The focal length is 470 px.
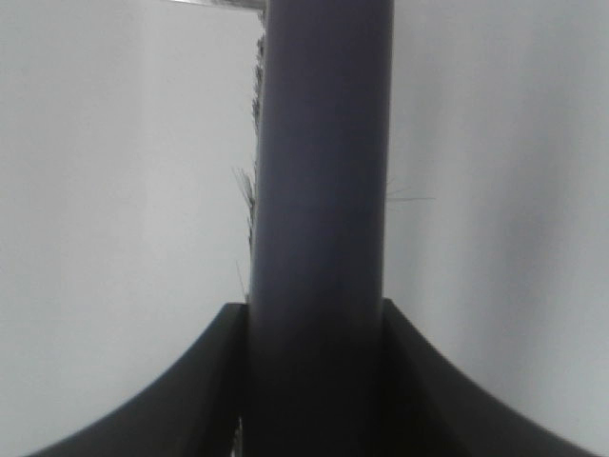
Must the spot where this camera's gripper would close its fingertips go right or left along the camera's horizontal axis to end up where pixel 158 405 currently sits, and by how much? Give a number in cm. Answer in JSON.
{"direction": "left", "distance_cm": 2.3}

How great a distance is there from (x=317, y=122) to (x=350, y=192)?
0.057 feet

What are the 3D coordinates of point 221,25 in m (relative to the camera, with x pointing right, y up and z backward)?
(-0.048, 0.108, -0.277)

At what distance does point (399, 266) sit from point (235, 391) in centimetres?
22.6

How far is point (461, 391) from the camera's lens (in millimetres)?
78

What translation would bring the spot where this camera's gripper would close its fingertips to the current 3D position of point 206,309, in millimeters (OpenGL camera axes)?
(-59, -27, -165)

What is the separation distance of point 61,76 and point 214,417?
260 mm

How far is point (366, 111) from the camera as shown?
10.9 cm

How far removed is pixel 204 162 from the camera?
28.0cm

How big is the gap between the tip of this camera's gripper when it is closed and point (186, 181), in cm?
18.1

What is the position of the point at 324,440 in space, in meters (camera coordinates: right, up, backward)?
(0.004, -0.046, -0.097)

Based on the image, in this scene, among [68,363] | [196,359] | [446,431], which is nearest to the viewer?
[446,431]

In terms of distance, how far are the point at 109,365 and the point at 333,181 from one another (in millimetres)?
237

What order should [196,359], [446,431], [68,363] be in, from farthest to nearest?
[68,363]
[196,359]
[446,431]

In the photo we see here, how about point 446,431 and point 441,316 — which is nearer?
point 446,431

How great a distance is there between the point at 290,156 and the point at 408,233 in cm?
19.9

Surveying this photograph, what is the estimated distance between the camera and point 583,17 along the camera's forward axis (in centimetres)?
29.2

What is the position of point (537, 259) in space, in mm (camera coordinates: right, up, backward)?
(145, -29, -299)

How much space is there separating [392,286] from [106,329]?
0.566ft

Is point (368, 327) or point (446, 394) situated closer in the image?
point (446, 394)

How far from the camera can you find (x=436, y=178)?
0.955 ft

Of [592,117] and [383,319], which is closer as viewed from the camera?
[383,319]

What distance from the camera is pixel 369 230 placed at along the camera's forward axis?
0.351 feet

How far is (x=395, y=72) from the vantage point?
0.286 m

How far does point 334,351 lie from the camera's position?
3.93 inches

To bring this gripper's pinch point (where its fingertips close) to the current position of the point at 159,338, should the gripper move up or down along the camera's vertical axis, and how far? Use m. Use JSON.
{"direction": "down", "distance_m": 0.044}

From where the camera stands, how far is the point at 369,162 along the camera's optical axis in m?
0.109
